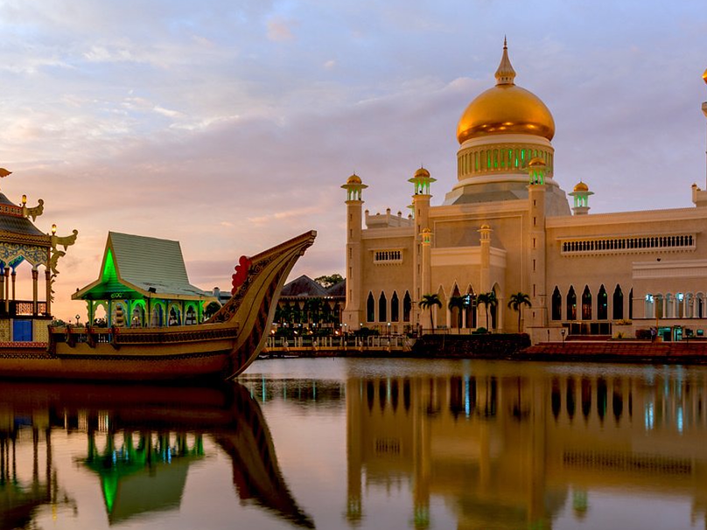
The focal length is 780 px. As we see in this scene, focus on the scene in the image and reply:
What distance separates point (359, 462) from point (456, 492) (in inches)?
97.7

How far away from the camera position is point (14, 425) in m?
15.1

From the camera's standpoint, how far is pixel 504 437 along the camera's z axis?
43.3 feet

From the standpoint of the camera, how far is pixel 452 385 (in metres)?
25.0

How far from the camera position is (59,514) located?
318 inches

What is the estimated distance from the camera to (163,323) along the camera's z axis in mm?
28452

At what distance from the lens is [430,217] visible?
62721 millimetres

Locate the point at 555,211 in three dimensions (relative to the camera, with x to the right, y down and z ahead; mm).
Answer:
(15767, -4141, 61482)

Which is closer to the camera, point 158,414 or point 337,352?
point 158,414

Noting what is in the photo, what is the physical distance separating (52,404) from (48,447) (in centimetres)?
718

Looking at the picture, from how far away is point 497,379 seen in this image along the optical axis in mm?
27863

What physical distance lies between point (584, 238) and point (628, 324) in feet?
26.2

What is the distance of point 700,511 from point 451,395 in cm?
1321

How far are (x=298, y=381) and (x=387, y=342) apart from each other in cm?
2821

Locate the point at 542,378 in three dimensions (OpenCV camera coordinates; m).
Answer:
(6.96, 4.18, 28.52)

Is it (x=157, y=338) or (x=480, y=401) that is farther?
(x=157, y=338)

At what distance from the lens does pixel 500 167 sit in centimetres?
6412

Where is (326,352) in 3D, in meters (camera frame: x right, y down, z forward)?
(-1.73, 5.69, 50.53)

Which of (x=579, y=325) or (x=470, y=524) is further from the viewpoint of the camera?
(x=579, y=325)

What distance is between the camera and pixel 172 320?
94.6 ft

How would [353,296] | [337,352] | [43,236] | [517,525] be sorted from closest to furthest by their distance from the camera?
1. [517,525]
2. [43,236]
3. [337,352]
4. [353,296]

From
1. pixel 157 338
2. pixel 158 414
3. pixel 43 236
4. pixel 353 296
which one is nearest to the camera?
pixel 158 414

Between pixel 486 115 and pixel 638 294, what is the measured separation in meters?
21.1
